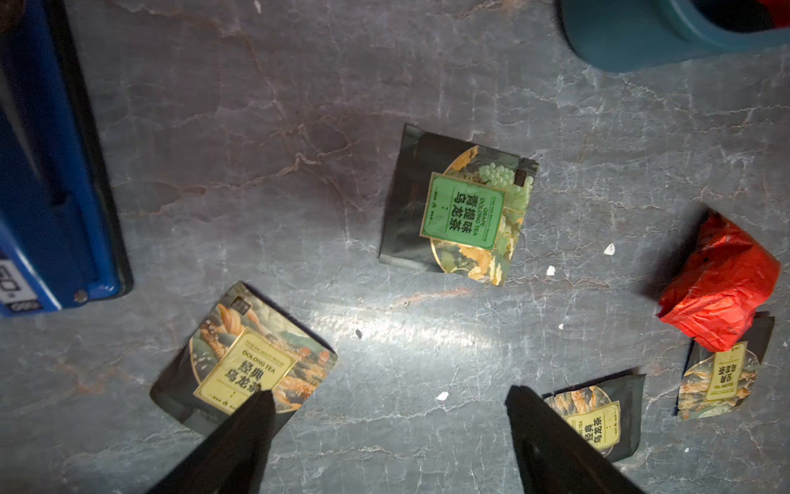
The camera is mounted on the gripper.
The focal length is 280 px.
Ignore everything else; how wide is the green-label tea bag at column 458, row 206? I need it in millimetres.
90
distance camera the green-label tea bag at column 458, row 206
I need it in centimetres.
17.4
